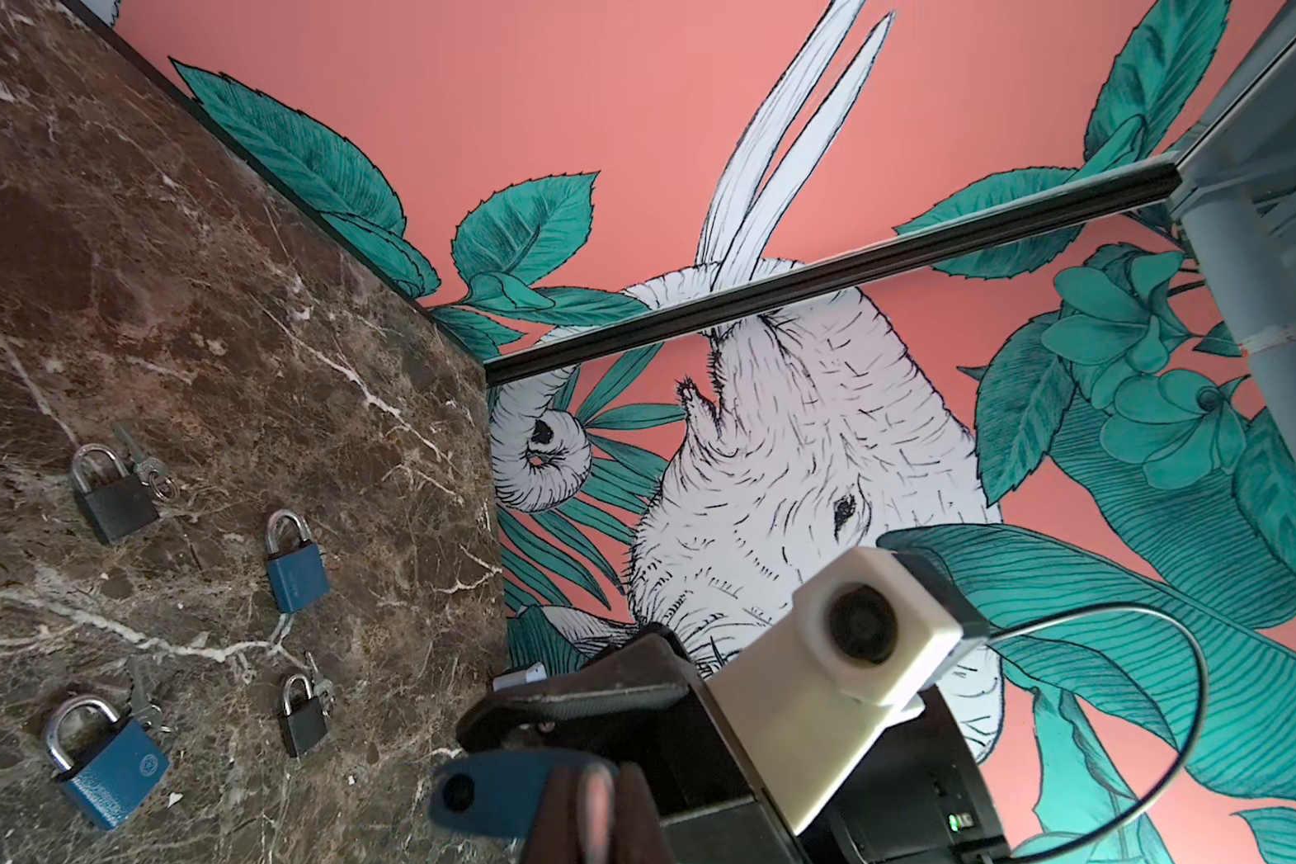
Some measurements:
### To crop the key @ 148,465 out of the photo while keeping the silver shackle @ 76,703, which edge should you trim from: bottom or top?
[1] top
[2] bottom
[1] top

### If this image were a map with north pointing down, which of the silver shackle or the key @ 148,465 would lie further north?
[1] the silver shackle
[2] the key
[1] the silver shackle

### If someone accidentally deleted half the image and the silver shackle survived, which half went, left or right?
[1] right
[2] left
[1] right

